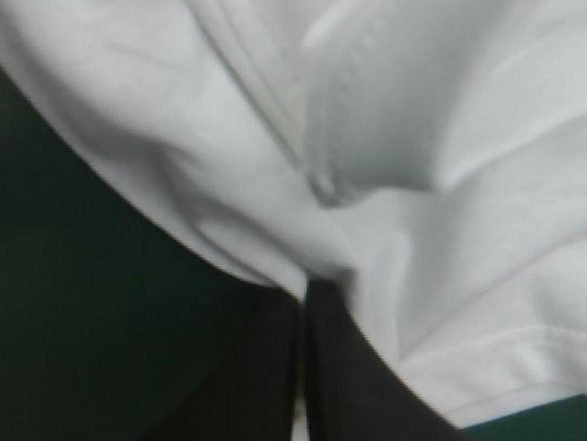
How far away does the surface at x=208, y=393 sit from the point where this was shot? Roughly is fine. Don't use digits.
eight centimetres
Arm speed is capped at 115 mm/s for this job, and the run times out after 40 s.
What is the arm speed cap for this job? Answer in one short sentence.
The arm speed is capped at 115 mm/s.
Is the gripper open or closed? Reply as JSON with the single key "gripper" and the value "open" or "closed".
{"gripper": "closed"}
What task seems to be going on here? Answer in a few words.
handling or folding fabric
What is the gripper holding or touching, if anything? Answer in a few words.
a white cloth
